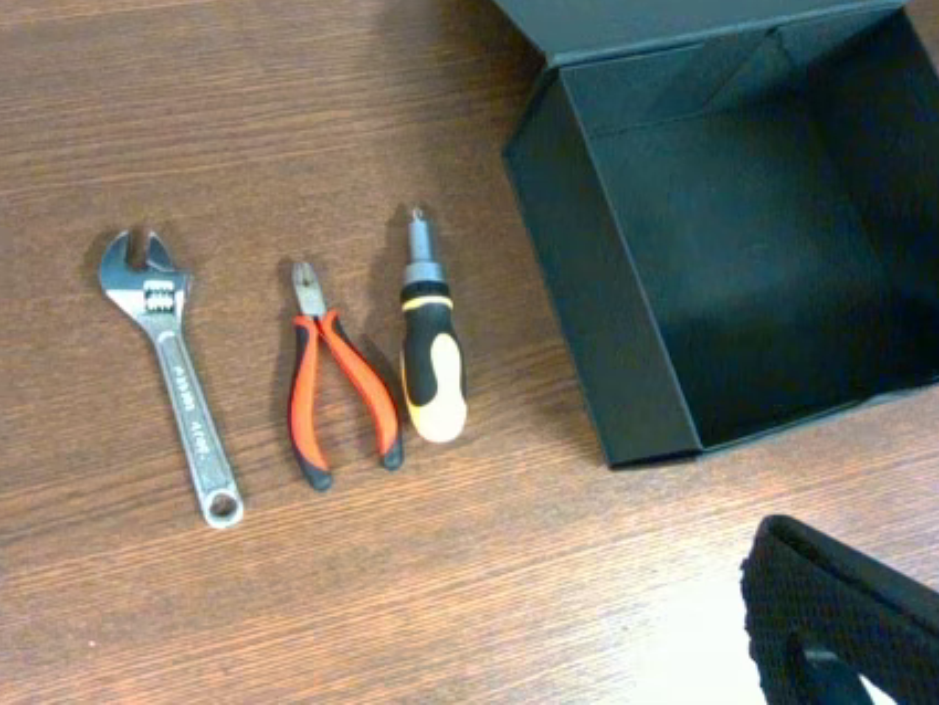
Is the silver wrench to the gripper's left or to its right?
Left.

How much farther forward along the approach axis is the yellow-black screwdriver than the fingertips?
23.0 cm.

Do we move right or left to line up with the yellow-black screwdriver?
Right.

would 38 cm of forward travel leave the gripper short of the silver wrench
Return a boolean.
False

